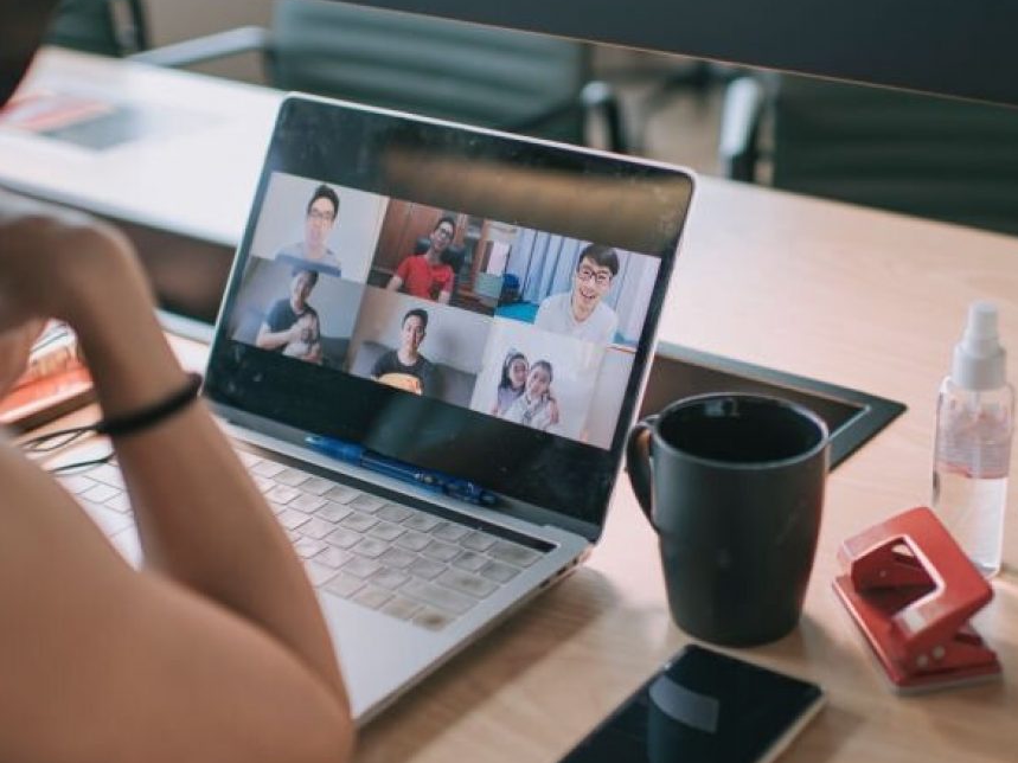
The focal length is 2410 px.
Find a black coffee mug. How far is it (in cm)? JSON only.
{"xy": [732, 510], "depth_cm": 110.4}
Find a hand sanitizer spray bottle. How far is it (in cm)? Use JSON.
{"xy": [974, 441], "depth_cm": 118.8}
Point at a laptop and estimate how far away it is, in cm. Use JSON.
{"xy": [436, 366], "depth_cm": 125.4}
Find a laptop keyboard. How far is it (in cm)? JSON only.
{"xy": [352, 543], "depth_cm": 120.4}
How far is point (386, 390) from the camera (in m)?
1.27
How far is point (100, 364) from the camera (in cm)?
103.4
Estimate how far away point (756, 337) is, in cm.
146.8
